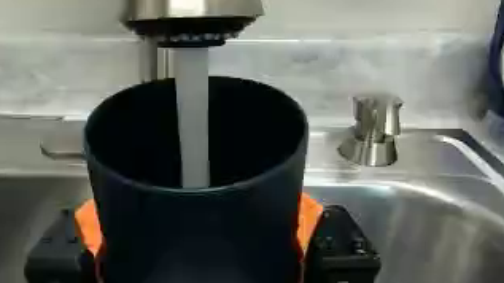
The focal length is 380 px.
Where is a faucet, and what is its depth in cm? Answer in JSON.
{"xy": [368, 145], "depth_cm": 35.1}
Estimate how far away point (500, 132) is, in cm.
38.1
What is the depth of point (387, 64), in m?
0.411
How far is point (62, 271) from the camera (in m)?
0.122
